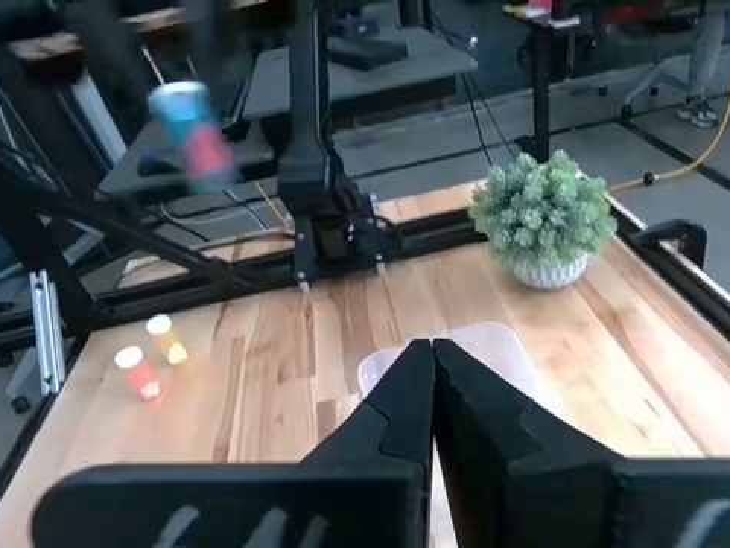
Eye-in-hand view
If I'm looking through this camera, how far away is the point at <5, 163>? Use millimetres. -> As far as I can tell, the point at <5, 163> is 559 mm from the camera.
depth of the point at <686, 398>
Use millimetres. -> From where the picture was taken, the point at <686, 398> is about 413 mm away.
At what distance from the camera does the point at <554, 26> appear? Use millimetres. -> From the viewpoint of this photo, the point at <554, 26> is 2054 mm away.
